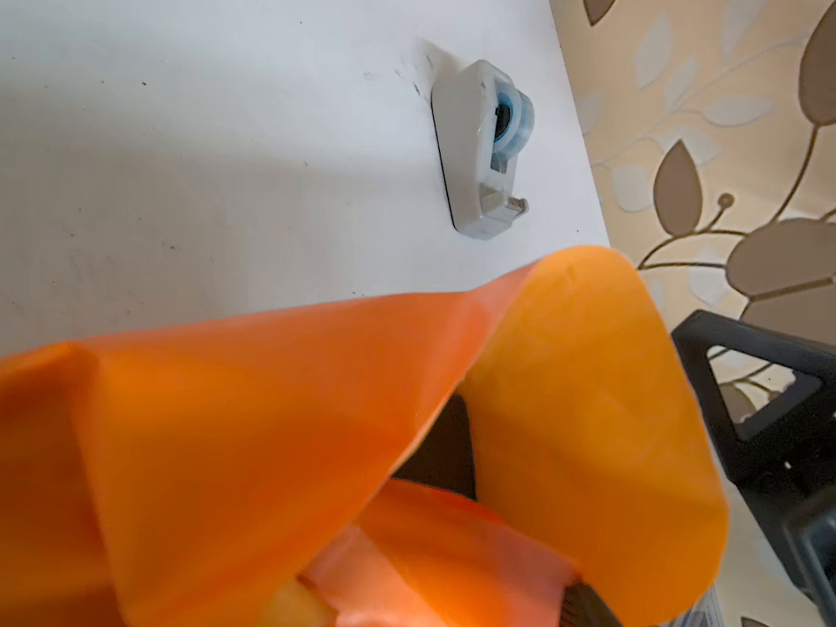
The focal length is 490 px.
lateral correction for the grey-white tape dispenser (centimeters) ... 4.0 right
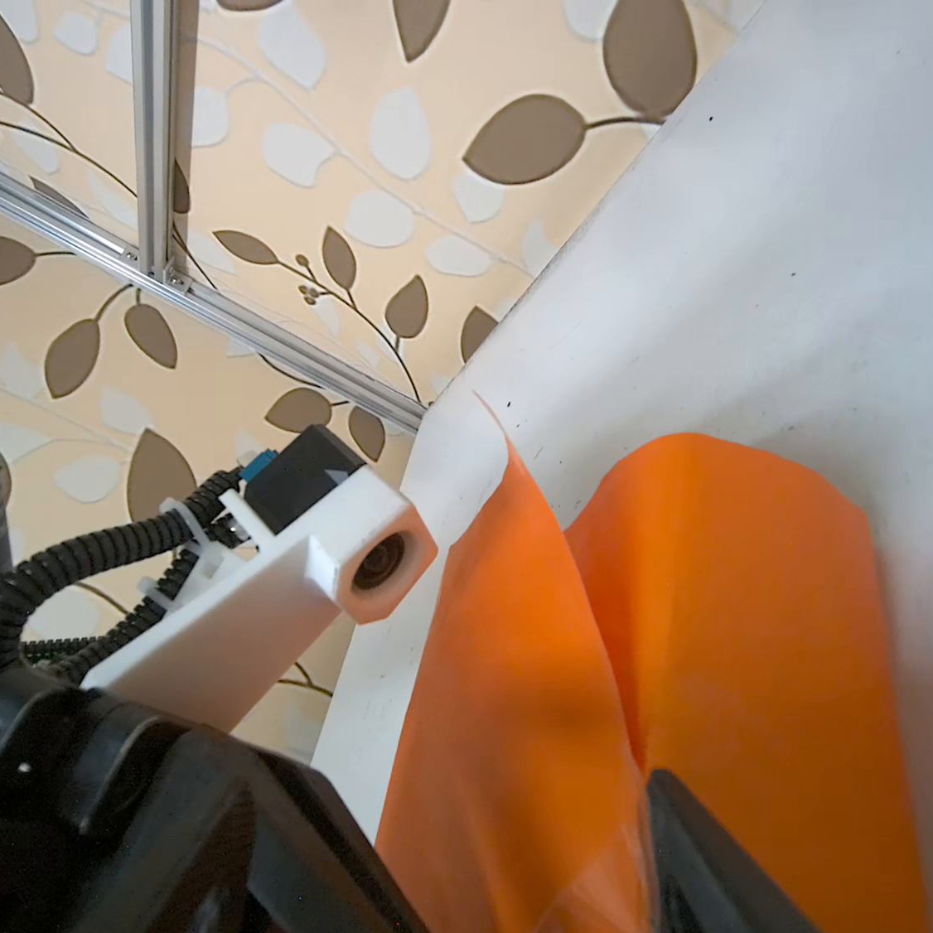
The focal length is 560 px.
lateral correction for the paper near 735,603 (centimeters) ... 6.5 right
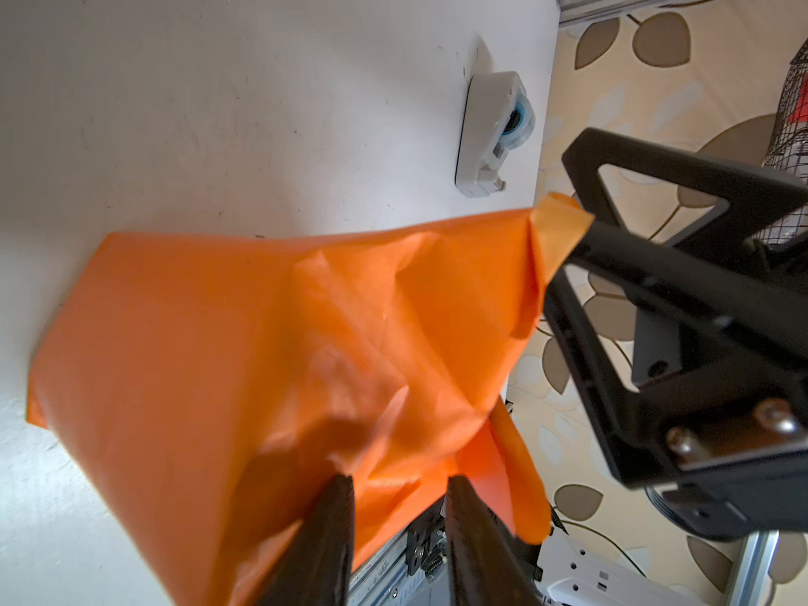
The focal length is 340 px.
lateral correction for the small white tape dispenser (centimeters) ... 10.3 right
